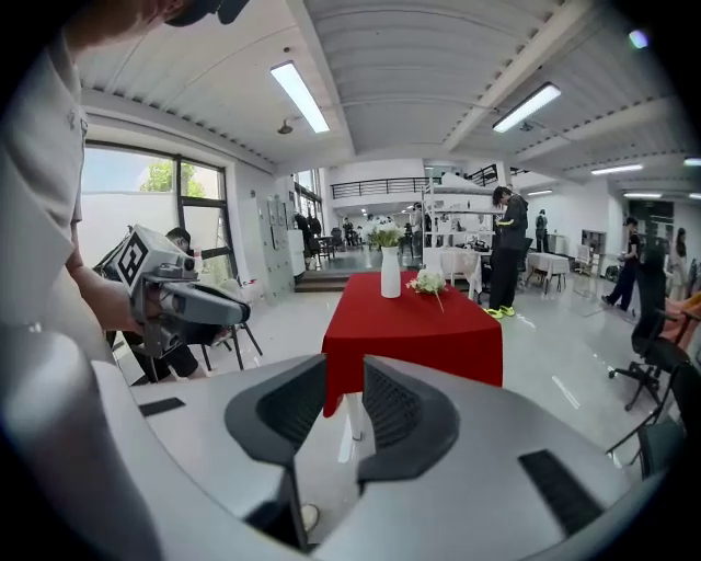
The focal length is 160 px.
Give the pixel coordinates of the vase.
(391, 273)
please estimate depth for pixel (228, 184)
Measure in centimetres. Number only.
236
